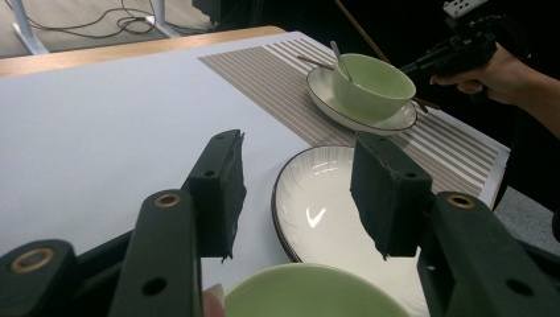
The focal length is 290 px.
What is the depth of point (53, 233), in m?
0.219
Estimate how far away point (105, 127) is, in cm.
31.2
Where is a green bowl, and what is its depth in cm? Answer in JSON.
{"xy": [295, 289], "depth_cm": 15.3}
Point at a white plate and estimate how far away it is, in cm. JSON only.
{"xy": [387, 127], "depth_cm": 41.4}
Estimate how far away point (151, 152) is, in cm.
30.2
